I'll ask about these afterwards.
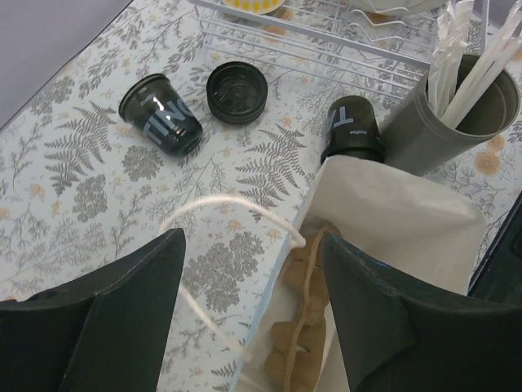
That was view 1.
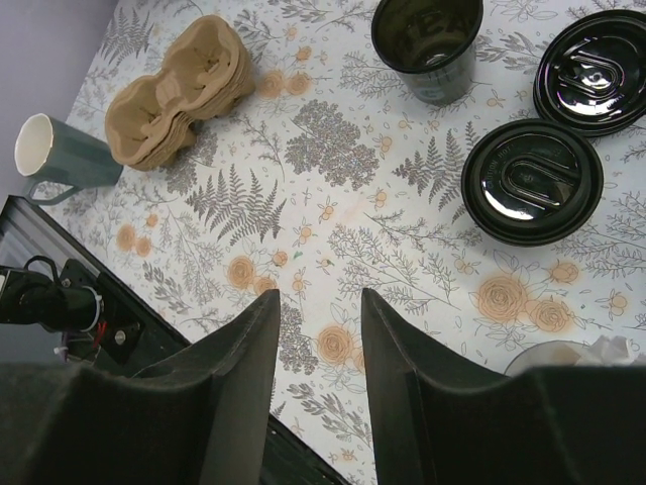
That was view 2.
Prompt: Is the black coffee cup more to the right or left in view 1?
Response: Left

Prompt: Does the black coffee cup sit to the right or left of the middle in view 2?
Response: Right

